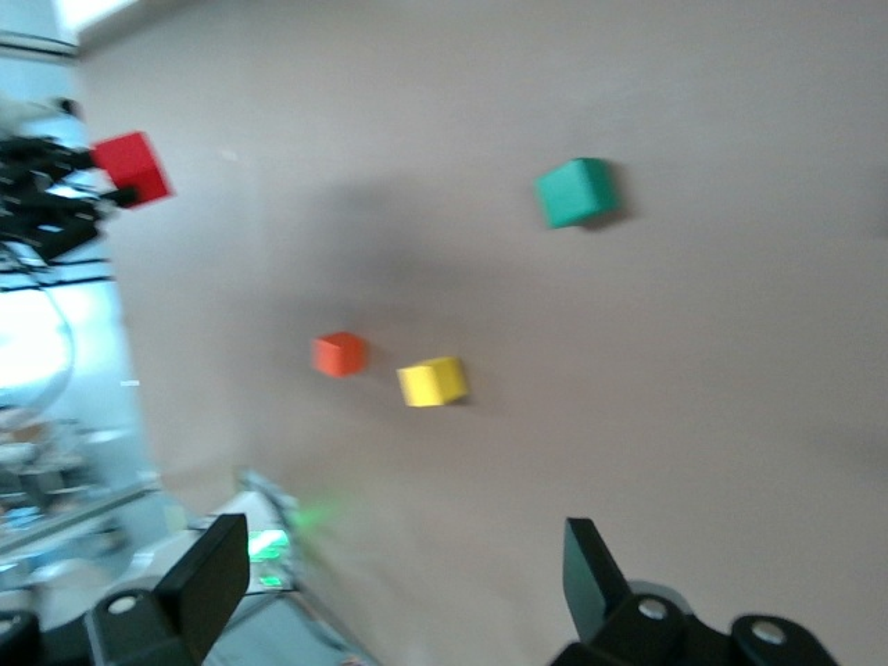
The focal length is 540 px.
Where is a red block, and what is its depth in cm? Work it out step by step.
Pixel: (133, 165)
Edges: (111, 180), (157, 157)
Span in the image = sqrt((157 - 111)^2 + (180 - 157)^2) = 51 px
Physical span ≈ 4.9 cm
Depth = focal length * physical span / span in the image = 540 * 4.9 / 51 = 51.9 cm
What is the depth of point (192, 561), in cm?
12.0
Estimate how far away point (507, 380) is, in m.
0.638
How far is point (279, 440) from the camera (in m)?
1.033
